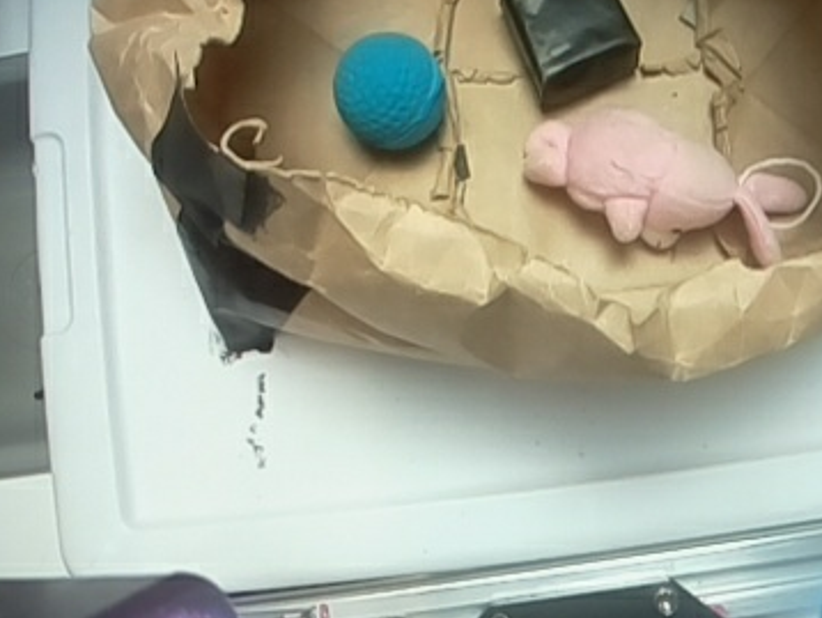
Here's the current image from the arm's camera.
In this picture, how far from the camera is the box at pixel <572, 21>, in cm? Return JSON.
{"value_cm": 29.2}
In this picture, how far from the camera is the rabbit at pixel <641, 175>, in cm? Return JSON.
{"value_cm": 28.7}
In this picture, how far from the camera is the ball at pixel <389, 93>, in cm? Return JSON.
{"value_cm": 28.2}
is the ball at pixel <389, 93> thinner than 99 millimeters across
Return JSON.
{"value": true}
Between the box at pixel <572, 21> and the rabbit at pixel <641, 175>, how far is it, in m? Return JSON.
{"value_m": 0.067}
